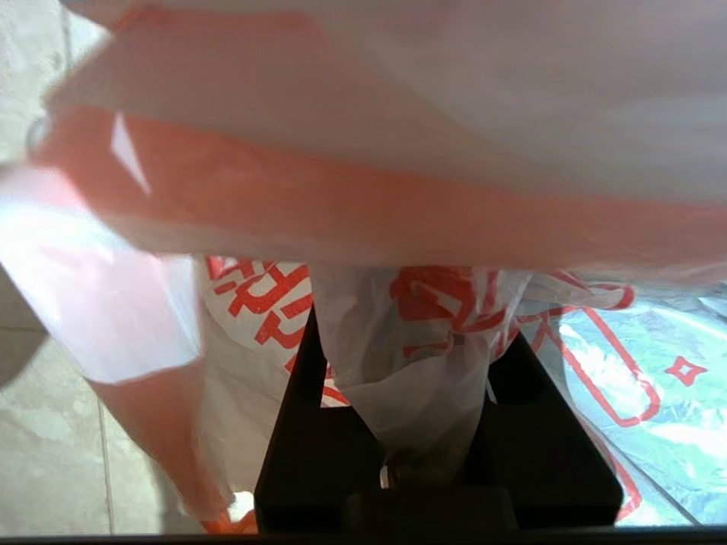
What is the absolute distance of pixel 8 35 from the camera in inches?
11.68

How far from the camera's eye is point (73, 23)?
29.8 centimetres

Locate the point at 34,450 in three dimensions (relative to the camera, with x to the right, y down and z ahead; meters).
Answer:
(-0.281, 0.152, 0.409)

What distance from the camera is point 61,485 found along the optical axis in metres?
0.424

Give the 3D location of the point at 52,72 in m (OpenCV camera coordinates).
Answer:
(-0.197, -0.127, 0.306)

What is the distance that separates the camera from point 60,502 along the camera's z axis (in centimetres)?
43.0

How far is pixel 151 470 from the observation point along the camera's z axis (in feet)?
1.389

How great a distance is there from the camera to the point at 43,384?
38.6cm

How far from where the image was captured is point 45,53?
0.302 meters

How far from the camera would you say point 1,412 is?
39.3 cm

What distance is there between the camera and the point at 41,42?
0.982 ft
